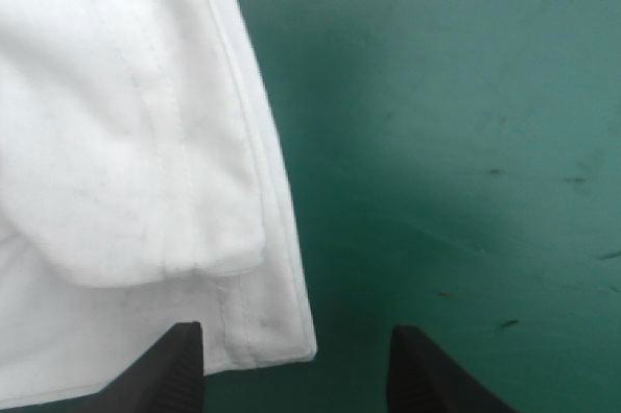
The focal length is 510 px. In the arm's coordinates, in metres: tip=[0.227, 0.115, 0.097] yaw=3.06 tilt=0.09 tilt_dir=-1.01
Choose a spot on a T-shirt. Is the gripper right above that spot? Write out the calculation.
T-shirt: at (125, 211)
Spot straight below the gripper: (297, 338)
Error right in the image ≈ -0.042 m
Error up in the image ≈ 0.033 m
Image right, in the arm's axes = (cos(yaw), sin(yaw)) = (cos(3.06), sin(3.06)) = (-0.997, 0.082)
Image up, in the arm's axes = (-sin(yaw), cos(yaw)) = (-0.082, -0.997)
Move = error right × image right + error up × image up = -0.042 × (-0.997, 0.082) + 0.033 × (-0.082, -0.997) = (0.039, -0.036) m
New position = tip + move = (0.227, 0.115) + (0.039, -0.036) = (0.266, 0.079) m
Length of the move = √(0.039² + (-0.036)²) = 0.053 m
Lined up (within 0.02 m)? 0.053 ≥ 0.02, so no
